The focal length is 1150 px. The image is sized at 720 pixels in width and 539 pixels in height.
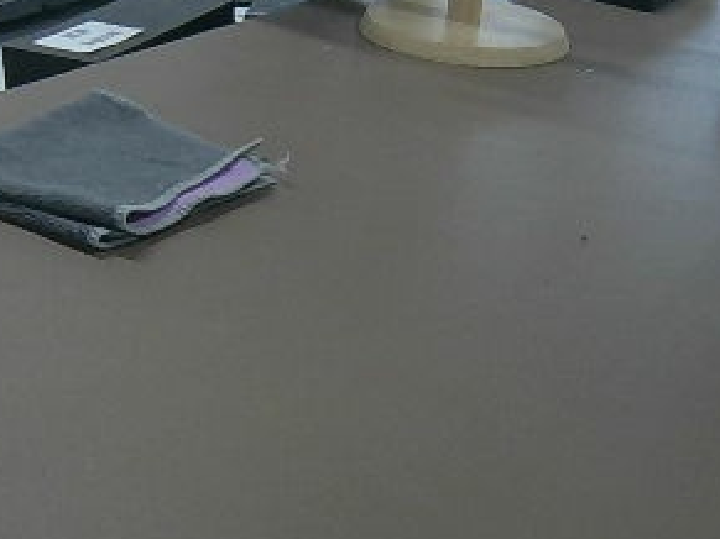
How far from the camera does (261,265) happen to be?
1.627 feet

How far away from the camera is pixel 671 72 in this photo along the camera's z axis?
0.81m

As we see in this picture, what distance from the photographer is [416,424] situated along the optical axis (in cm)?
39.3

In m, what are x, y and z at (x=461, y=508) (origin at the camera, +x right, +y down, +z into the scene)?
(0.031, 0.074, 0.351)

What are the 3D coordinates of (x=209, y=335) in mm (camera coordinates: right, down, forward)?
(-57, 25, 438)

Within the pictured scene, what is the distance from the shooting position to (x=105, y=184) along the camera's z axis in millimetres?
530

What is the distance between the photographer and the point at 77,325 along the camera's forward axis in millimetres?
440

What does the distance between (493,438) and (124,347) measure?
5.54 inches

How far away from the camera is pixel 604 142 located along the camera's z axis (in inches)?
26.28

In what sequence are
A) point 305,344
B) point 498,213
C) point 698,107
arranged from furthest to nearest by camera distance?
point 698,107
point 498,213
point 305,344

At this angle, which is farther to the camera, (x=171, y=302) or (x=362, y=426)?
(x=171, y=302)

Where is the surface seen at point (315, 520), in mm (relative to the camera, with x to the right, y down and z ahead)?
(-13, 76, 342)

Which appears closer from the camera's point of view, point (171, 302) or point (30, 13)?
point (171, 302)

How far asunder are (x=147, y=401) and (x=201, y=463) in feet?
0.14

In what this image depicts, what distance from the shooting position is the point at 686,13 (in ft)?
3.19

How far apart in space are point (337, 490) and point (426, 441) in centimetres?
4.2

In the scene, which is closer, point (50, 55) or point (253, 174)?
point (253, 174)

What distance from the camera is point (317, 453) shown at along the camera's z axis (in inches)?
14.66

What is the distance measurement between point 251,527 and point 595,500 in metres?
0.11

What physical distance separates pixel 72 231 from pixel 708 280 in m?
0.28

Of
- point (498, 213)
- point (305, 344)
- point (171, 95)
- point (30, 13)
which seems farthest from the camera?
point (30, 13)

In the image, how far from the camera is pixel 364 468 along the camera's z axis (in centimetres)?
36.7

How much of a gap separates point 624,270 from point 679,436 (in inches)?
5.26
